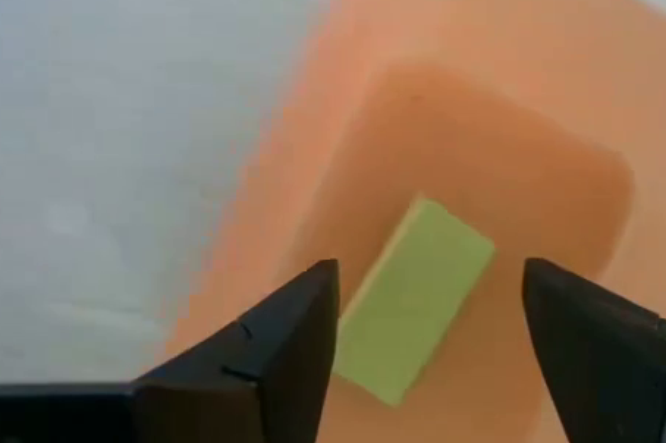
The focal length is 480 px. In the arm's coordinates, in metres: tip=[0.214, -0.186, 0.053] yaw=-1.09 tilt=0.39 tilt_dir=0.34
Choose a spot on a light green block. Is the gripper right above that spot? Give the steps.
Light green block: at (412, 299)
Going straight down, the gripper lands at: (423, 266)
Offset right in the picture ≈ -0.003 m
Offset up in the picture ≈ -0.011 m
Picture right, in the arm's axes = (cos(yaw), sin(yaw)) = (cos(-1.09), sin(-1.09)) = (0.462, -0.887)
Picture up, in the arm's axes = (-sin(yaw), cos(yaw)) = (0.887, 0.462)
Move = offset right * picture right + offset up * picture up = -0.003 * (0.462, -0.887) + (-0.011) * (0.887, 0.462) = (-0.011, -0.002) m
New position = tip + move = (0.214, -0.186) + (-0.011, -0.002) = (0.203, -0.188) m
Length of the move = sqrt((-0.011)^2 + (-0.002)^2) = 0.011 m
Lined up (within 0.02 m)? 0.011 < 0.02, so yes
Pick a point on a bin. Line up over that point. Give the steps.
Bin: at (520, 134)
Going straight down, the gripper lands at: (423, 266)
Offset right in the picture ≈ 0.039 m
Offset up in the picture ≈ 0.046 m
Picture right, in the arm's axes = (cos(yaw), sin(yaw)) = (cos(-1.09), sin(-1.09)) = (0.462, -0.887)
Picture up, in the arm's axes = (-sin(yaw), cos(yaw)) = (0.887, 0.462)
Move = offset right * picture right + offset up * picture up = 0.039 * (0.462, -0.887) + 0.046 * (0.887, 0.462) = (0.059, -0.013) m
New position = tip + move = (0.214, -0.186) + (0.059, -0.013) = (0.273, -0.199) m
Length of the move = sqrt(0.059^2 + (-0.013)^2) = 0.060 m
Lined up before the move (within 0.02 m)? 0.060 >= 0.02, so no
